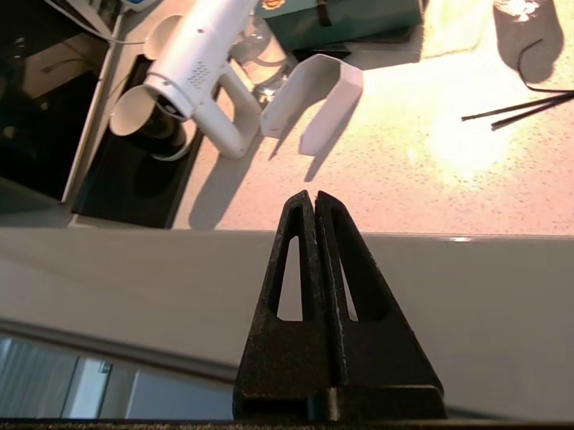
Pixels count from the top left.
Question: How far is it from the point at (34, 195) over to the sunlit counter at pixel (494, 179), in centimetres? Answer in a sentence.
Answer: The real-world distance between the point at (34, 195) and the sunlit counter at pixel (494, 179) is approximately 73.7 cm.

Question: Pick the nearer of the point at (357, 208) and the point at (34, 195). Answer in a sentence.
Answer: Weighing the point at (357, 208) against the point at (34, 195) for camera distance, the nearer is the point at (357, 208).

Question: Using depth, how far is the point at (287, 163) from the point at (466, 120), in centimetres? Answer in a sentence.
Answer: The vector from the point at (287, 163) to the point at (466, 120) has a length of 24.8 cm.

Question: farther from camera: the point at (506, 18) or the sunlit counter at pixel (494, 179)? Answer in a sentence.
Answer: Of the pair the point at (506, 18) and the sunlit counter at pixel (494, 179), the one farther out is the point at (506, 18).

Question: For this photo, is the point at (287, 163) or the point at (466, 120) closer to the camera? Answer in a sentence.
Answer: Weighing the point at (287, 163) against the point at (466, 120) for camera distance, the nearer is the point at (466, 120).

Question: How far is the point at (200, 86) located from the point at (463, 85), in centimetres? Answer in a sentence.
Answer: Taking depth into account, the point at (200, 86) and the point at (463, 85) are 34.5 cm apart.

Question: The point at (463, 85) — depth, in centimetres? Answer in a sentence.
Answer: The range from the camera to the point at (463, 85) is 51.7 cm.

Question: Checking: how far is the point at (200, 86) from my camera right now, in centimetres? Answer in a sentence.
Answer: The camera is separated from the point at (200, 86) by 49.9 cm.

